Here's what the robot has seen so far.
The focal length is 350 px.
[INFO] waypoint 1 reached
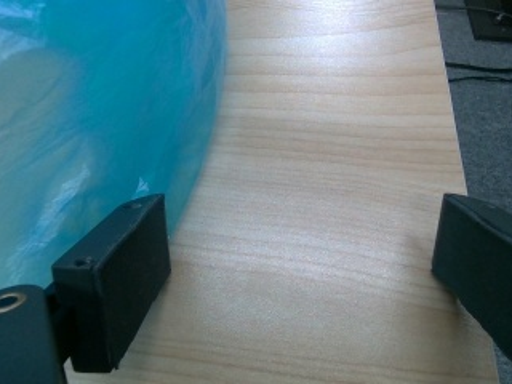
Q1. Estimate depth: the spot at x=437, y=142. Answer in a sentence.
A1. The camera is 4.8 in from the spot at x=437, y=142.

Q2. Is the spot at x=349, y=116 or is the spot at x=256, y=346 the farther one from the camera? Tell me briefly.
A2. Farther: the spot at x=349, y=116

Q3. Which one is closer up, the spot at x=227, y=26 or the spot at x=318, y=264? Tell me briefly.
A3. Should be the spot at x=318, y=264.

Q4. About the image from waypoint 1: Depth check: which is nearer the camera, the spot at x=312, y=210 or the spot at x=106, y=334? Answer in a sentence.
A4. Pretty sure it's the spot at x=106, y=334.

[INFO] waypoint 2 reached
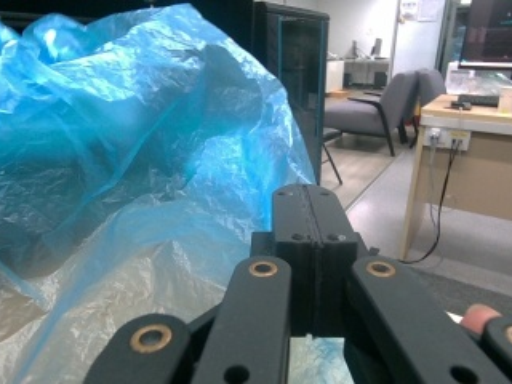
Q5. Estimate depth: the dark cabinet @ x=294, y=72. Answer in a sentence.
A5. I'd estimate 65.3 in.

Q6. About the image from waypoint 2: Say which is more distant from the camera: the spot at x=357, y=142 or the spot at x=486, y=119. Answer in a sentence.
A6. The spot at x=357, y=142 is more distant.

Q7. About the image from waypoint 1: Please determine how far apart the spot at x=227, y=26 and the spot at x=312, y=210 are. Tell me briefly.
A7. 3.8 in

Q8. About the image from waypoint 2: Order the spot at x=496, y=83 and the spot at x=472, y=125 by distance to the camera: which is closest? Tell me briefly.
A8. Closer: the spot at x=472, y=125

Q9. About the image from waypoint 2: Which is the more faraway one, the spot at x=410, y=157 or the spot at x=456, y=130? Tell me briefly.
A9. The spot at x=410, y=157, I'd say.

